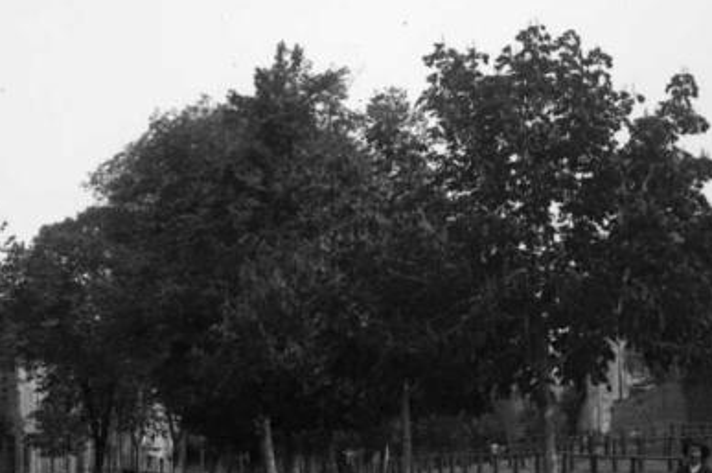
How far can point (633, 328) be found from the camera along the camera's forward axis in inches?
1143

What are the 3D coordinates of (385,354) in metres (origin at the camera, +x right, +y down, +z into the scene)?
(0.49, 1.98, 32.81)

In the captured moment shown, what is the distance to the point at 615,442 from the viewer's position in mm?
52777

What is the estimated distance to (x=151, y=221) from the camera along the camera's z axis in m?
60.1

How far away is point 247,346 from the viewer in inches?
1764

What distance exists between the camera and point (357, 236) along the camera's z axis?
35.4 metres

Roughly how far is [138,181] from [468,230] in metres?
36.2

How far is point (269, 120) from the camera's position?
52476 mm

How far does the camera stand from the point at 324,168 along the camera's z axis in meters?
48.0

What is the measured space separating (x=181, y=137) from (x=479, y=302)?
32.1 metres

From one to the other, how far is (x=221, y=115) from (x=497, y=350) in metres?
27.6

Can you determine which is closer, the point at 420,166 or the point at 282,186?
the point at 420,166

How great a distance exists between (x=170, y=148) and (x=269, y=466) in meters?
10.5

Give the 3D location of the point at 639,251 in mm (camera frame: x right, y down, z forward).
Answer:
(4156, 216, 28706)

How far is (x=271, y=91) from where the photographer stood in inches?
2081

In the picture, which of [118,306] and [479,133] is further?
[118,306]

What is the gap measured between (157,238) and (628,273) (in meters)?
31.2

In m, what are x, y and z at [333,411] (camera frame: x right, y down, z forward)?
(-0.51, 4.00, 44.61)

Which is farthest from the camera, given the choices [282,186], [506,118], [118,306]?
[118,306]

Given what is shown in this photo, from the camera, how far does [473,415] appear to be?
35.3 m

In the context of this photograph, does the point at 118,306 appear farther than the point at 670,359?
Yes

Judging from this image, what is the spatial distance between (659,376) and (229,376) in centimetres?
1579

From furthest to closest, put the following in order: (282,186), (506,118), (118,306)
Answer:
1. (118,306)
2. (282,186)
3. (506,118)
